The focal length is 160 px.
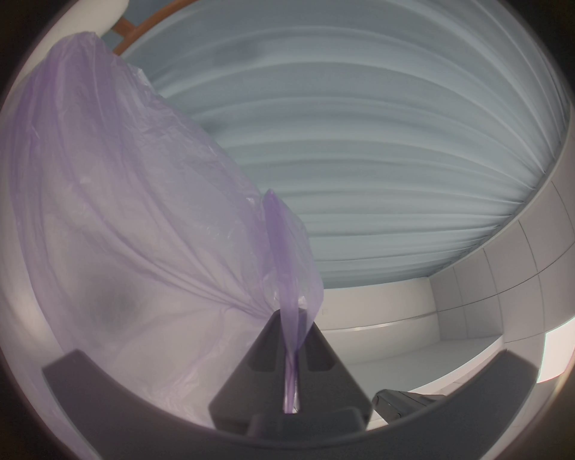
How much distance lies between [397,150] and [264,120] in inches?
19.09

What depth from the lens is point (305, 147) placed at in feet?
1.687

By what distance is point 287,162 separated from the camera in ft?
1.889

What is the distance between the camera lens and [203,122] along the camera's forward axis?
1.386 feet

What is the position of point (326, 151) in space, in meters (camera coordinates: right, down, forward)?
(0.147, -0.289, 0.524)

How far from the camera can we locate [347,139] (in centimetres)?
39.3

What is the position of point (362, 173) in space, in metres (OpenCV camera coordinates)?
(0.294, -0.220, 0.548)

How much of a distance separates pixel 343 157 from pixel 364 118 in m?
0.174

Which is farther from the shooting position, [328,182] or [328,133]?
[328,182]

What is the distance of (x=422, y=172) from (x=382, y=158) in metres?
0.221

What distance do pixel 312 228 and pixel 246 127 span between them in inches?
24.30

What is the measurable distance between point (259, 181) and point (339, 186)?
31.1 cm

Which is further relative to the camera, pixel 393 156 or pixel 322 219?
pixel 322 219

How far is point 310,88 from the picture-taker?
34.0 cm

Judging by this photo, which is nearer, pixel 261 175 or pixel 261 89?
pixel 261 89

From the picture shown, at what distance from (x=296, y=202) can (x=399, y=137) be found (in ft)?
1.636

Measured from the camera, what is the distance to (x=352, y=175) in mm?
557

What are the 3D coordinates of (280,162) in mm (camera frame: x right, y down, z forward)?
(-26, -263, 576)

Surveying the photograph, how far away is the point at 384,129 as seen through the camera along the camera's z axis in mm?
376

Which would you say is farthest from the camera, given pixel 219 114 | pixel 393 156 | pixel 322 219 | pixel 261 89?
pixel 322 219

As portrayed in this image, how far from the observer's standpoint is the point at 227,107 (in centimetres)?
40.0

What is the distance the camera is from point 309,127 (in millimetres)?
386

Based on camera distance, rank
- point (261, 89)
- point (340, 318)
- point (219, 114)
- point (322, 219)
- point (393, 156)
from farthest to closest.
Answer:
point (340, 318) → point (322, 219) → point (393, 156) → point (219, 114) → point (261, 89)
